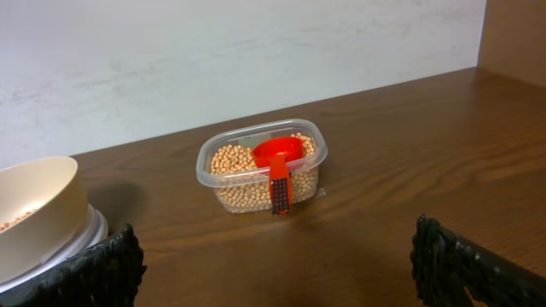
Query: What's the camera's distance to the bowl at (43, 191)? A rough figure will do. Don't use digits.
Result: three hundred sixty-four millimetres
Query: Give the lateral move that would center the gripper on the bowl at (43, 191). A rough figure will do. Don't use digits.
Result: left: three hundred three millimetres
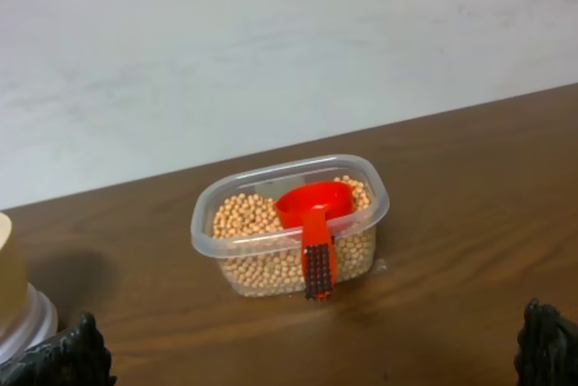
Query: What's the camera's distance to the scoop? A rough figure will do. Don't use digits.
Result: three hundred sixty-four millimetres
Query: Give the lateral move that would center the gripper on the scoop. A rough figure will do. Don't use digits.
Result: right: ten millimetres
